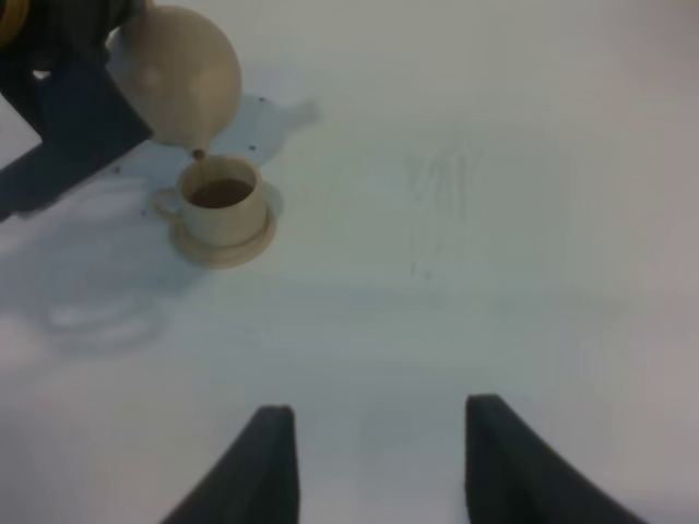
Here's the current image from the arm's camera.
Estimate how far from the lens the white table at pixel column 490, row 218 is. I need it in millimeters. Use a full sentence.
In this image, the depth of the white table at pixel column 490, row 218 is roughly 467 mm.
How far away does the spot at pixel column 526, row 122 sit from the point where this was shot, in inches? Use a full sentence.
Along the camera's viewing axis, the spot at pixel column 526, row 122 is 21.0 in out.
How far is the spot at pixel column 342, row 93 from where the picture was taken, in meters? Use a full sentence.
Along the camera's viewing axis, the spot at pixel column 342, row 93 is 0.567 m out.
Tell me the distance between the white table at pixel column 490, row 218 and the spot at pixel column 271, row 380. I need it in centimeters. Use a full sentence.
Taking depth into account, the white table at pixel column 490, row 218 and the spot at pixel column 271, row 380 are 19.5 cm apart.
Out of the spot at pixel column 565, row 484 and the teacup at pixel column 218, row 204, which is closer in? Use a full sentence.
Weighing the spot at pixel column 565, row 484 against the teacup at pixel column 218, row 204 for camera distance, the nearer is the spot at pixel column 565, row 484.
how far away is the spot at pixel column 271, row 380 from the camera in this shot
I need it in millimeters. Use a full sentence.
The spot at pixel column 271, row 380 lies at roughly 388 mm from the camera.
